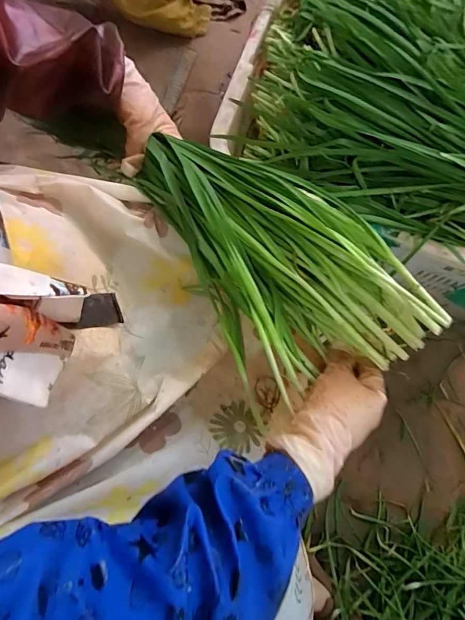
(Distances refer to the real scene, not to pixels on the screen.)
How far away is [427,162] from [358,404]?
0.331 meters

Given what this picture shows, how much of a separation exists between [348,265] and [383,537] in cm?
66.2

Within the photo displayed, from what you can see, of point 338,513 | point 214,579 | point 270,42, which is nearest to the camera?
point 214,579

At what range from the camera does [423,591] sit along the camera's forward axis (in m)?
0.737

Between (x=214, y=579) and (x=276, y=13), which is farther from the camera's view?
(x=276, y=13)

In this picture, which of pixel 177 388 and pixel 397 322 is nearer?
pixel 397 322

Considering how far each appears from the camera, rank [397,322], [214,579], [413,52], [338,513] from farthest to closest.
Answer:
[338,513]
[413,52]
[397,322]
[214,579]

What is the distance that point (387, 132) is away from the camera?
0.492 meters

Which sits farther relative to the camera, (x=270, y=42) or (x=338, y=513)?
(x=338, y=513)

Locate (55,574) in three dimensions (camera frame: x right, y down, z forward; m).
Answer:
(-0.093, 0.138, 0.216)

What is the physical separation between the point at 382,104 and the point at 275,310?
0.304m

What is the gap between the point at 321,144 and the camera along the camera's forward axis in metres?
0.518

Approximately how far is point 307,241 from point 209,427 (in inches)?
8.99

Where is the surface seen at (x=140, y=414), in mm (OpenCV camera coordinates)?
(-88, 100, 393)

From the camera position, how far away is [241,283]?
14.69 inches

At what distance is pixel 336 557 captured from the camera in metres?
0.767

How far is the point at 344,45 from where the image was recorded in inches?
19.87

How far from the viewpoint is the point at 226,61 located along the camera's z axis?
3.290 feet

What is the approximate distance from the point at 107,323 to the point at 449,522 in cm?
78.1

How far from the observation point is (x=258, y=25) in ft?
1.943

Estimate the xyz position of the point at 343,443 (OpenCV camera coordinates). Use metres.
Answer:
(0.089, 0.107, 0.327)

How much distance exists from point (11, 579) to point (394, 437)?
0.765 m

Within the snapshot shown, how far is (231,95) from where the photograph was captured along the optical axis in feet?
1.856
